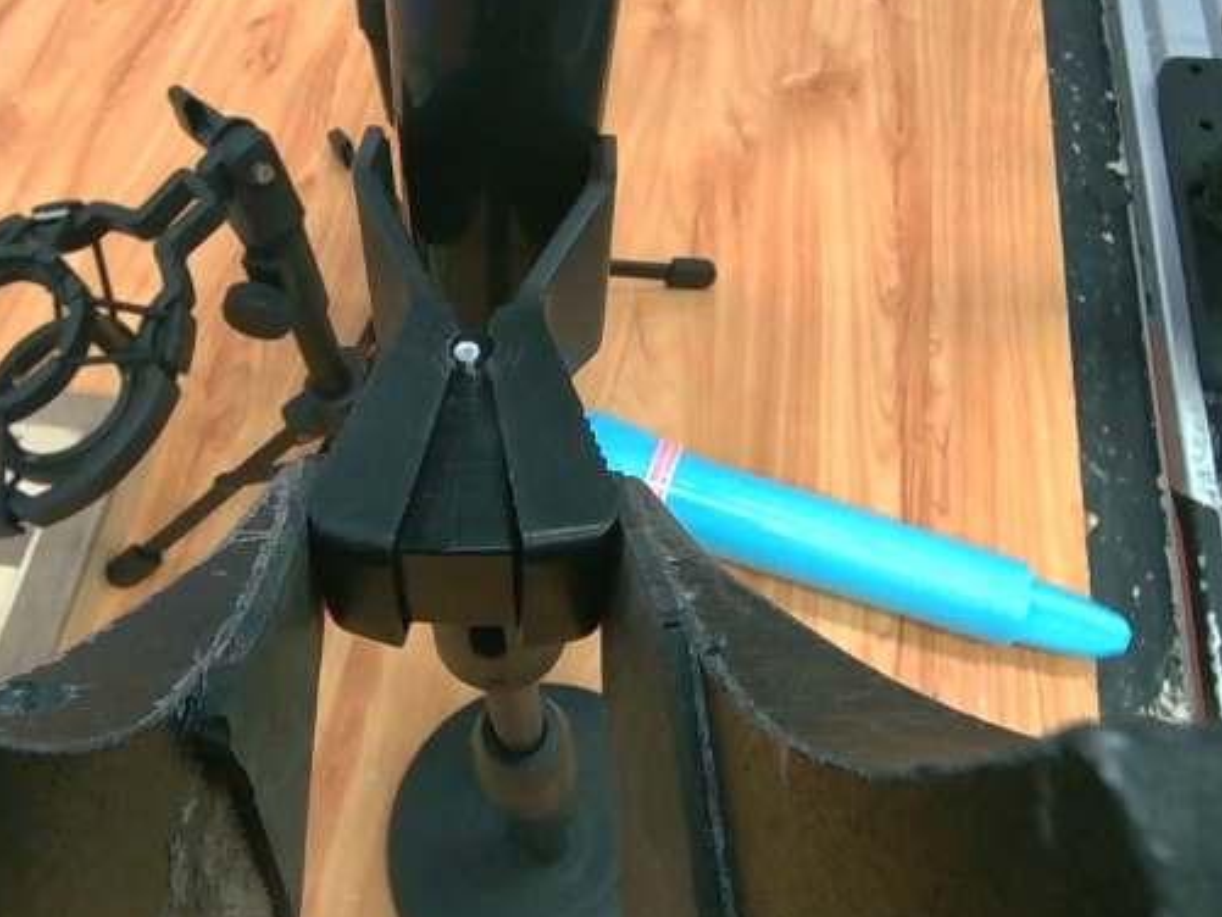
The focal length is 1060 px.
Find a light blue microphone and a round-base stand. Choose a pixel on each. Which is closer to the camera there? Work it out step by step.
Light blue microphone: at (767, 525), depth ≈ 38.9 cm
Round-base stand: at (479, 891), depth ≈ 34.5 cm
Depths: 34.5 < 38.9
Closer: round-base stand
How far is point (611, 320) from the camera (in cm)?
48.7
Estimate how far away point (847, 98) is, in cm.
54.9
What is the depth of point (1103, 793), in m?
0.033
